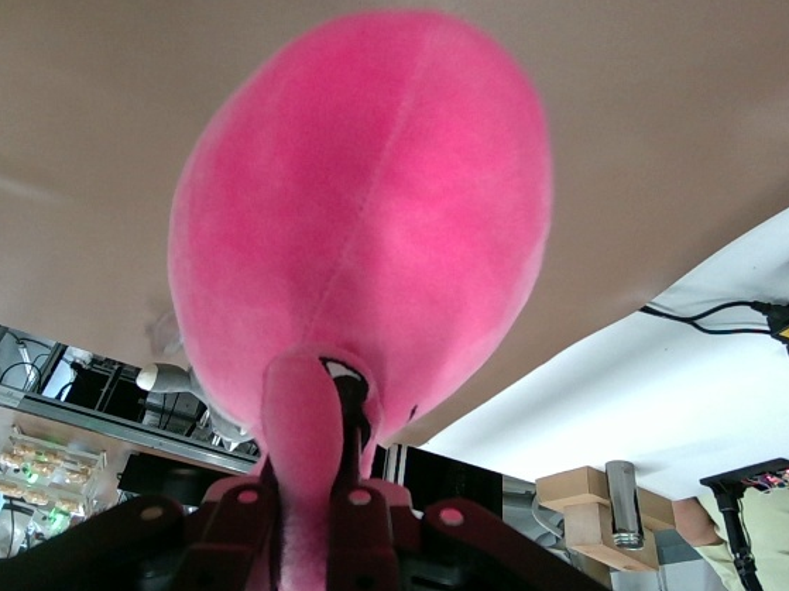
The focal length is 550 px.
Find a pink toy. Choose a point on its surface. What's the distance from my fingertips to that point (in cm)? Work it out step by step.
Where the fingertips would meet: pixel (317, 480), depth: about 16.4 cm
Pink toy: pixel (362, 210), depth: about 16.6 cm
Ahead = object depth - fingertip depth = 16.6 - 16.4 = 0.2 cm
Right of the fingertips: about 1.4 cm
Down from the fingertips: about -8.1 cm
Straight-line distance = sqrt(ahead^2 + right^2 + down^2) = sqrt(0.2^2 + 1.4^2 + (-8.1)^2) = 8.2 cm
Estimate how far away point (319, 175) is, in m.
0.17
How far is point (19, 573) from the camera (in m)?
0.09
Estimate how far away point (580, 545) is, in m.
1.29
